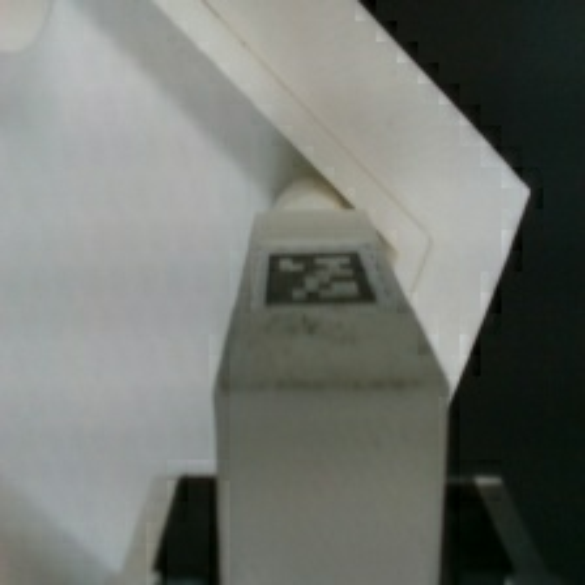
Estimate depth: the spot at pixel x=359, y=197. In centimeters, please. around 11.8 centimeters
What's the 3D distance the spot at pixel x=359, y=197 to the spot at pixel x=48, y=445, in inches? around 5.1 inches
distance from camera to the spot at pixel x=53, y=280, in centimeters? around 14.9 centimeters
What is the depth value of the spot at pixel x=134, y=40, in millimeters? around 137 millimeters
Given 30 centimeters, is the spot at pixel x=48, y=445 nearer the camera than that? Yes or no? yes
